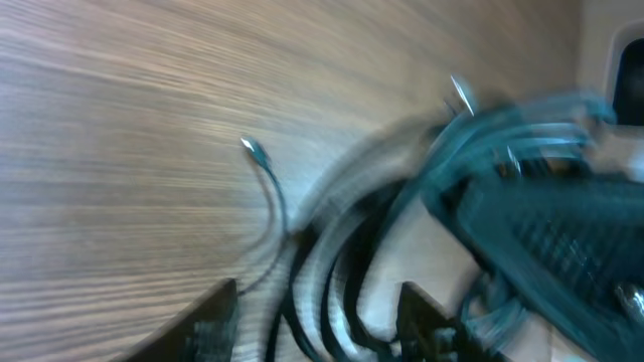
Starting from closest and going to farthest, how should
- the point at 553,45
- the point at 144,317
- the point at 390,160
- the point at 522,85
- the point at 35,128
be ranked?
the point at 35,128 → the point at 144,317 → the point at 390,160 → the point at 522,85 → the point at 553,45

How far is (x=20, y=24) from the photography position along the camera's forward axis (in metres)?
0.173

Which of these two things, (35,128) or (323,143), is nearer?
(35,128)

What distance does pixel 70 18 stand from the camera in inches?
7.30

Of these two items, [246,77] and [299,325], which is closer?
[246,77]

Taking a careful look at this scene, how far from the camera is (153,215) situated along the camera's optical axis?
0.715 feet

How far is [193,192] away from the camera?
0.233 meters

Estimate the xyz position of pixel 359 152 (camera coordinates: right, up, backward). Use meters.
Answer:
(0.037, 0.030, -0.329)

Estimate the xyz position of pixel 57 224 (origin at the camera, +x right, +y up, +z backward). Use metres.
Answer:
(-0.154, -0.025, -0.187)

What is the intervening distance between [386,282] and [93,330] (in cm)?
27.3

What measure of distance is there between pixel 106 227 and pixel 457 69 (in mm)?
423

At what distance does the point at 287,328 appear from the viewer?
0.950ft

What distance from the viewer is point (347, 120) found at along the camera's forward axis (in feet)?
1.041

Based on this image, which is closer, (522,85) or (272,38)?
(272,38)

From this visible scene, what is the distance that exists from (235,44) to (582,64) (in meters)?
0.794

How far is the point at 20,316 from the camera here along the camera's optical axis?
0.593ft

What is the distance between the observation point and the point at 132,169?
209 millimetres

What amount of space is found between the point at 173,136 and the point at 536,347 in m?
0.797

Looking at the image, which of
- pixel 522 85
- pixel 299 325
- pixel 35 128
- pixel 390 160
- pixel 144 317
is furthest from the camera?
pixel 522 85

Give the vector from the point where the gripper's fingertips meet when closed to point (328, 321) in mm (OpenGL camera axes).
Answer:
(7, -103, -223)

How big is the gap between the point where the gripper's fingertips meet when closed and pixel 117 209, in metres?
0.171

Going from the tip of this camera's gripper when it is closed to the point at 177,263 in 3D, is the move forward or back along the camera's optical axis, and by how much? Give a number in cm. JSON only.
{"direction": "forward", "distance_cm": 13.4}

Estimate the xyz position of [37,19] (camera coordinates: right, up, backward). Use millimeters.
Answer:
(-156, 89, -177)

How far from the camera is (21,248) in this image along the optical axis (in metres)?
0.179

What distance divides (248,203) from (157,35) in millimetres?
132

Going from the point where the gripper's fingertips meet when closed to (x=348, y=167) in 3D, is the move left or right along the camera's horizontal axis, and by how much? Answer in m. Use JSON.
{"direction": "right", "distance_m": 0.026}

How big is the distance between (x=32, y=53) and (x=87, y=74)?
0.98 inches
